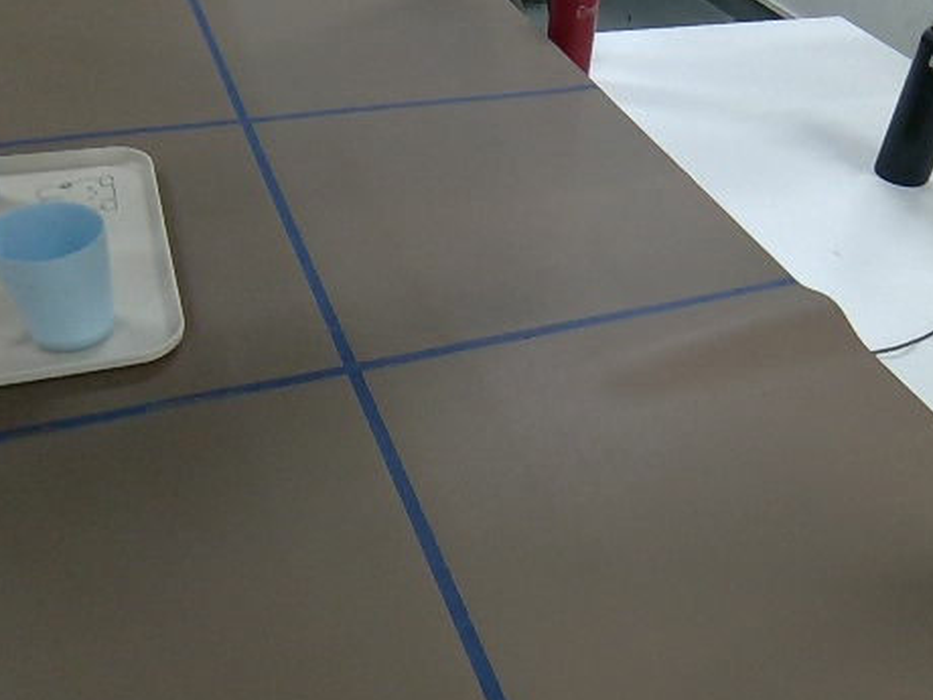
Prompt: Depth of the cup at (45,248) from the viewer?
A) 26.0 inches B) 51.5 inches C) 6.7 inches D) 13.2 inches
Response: A) 26.0 inches

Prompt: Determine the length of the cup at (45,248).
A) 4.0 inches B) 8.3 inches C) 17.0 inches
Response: A) 4.0 inches

